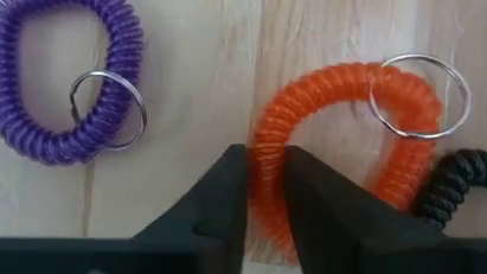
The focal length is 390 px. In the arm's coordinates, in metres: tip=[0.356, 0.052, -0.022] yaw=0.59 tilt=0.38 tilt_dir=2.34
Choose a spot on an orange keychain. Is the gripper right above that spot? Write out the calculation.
Orange keychain: pixel (346, 133)
Spot straight below the gripper: (267, 157)
Gap right in the picture: about 0.022 m
Gap up in the picture: about 0.007 m
Picture right, in the arm's axes = (cos(yaw), sin(yaw)) = (cos(0.59), sin(0.59)) = (0.831, 0.556)
Picture up, in the arm's axes = (-sin(yaw), cos(yaw)) = (-0.556, 0.831)
Move = gap right * picture right + gap up * picture up = 0.022 * (0.831, 0.556) + 0.007 * (-0.556, 0.831) = (0.014, 0.018) m
New position = tip + move = (0.356, 0.052) + (0.014, 0.018) = (0.370, 0.070) m
Length of the move = sqrt(0.014^2 + 0.018^2) = 0.023 m
Lined up (within 0.02 m)? 0.023 >= 0.02, so no
